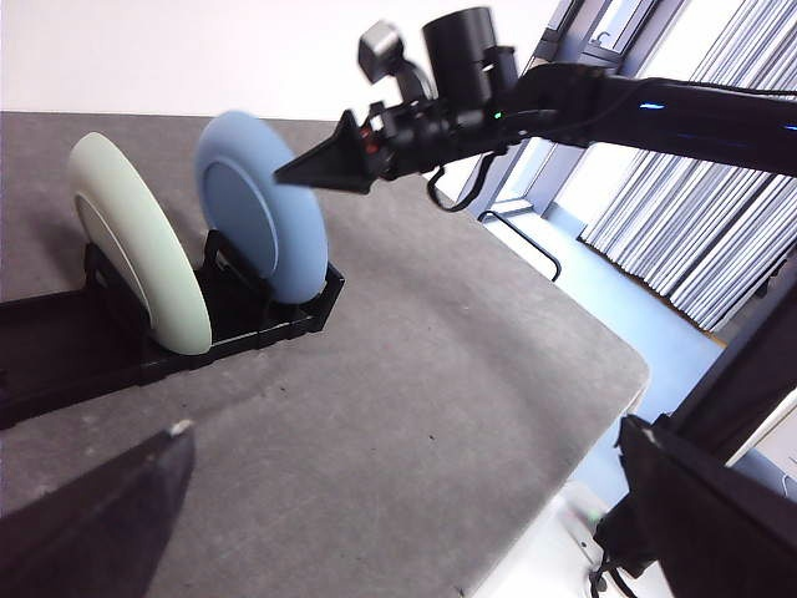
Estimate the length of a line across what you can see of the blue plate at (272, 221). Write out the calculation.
Physical size ≈ 18.4 cm
Edge pixels: (214, 120), (309, 299)
Size in pixels = √((309 - 214)² + (299 - 120)²) = 203 px
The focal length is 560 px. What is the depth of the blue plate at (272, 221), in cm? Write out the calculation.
Depth = focal length · physical size / size in pixels = 560 · 18.4 / 203 = 50.8 cm
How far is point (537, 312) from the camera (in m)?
0.932
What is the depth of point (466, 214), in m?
1.114
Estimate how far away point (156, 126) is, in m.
0.854
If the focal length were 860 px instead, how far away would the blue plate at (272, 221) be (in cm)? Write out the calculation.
Depth = focal length · physical size / size in pixels = 860 · 18.4 / 203 = 78.0 cm
